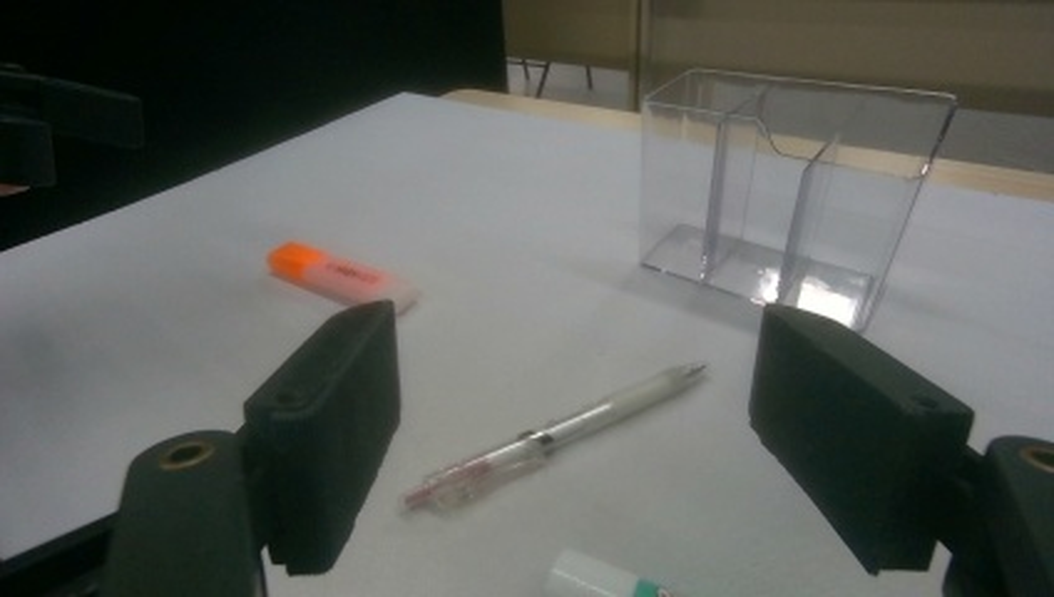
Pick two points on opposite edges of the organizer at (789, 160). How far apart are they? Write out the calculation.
Physical size ≈ 12.1 cm
Edges: (643, 185), (908, 212)
Apparent size = √((908 − 643)² + (212 − 185)²) = 266 px
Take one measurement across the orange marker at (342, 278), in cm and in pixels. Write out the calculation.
Physical size ≈ 2.6 cm
Edges: (335, 300), (348, 262)
Apparent size = √((348 − 335)² + (300 − 262)²) = 40 px
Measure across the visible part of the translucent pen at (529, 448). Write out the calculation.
Physical size ≈ 14.8 cm
Edges: (406, 509), (704, 364)
Apparent size = √((704 − 406)² + (509 − 364)²) = 331 px
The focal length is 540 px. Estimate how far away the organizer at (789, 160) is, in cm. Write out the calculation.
Depth = focal length × physical size ÷ apparent size = 540 × 12.1 ÷ 266 = 24.6 cm
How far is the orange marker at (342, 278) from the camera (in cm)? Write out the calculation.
Depth = focal length × physical size ÷ apparent size = 540 × 2.6 ÷ 40 = 35.1 cm
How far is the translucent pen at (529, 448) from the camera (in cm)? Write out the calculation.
Depth = focal length × physical size ÷ apparent size = 540 × 14.8 ÷ 331 = 24.1 cm
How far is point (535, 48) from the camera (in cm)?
196.8
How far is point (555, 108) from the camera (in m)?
0.639
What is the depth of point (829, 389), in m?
0.077
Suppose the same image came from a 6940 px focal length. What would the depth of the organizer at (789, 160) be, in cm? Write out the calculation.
Depth = focal length × physical size ÷ apparent size = 6940 × 12.1 ÷ 266 = 315.7 cm
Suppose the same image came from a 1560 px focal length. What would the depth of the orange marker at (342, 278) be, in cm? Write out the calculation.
Depth = focal length × physical size ÷ apparent size = 1560 × 2.6 ÷ 40 = 101.4 cm
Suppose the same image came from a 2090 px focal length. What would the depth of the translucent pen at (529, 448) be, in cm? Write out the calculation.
Depth = focal length × physical size ÷ apparent size = 2090 × 14.8 ÷ 331 = 93.5 cm
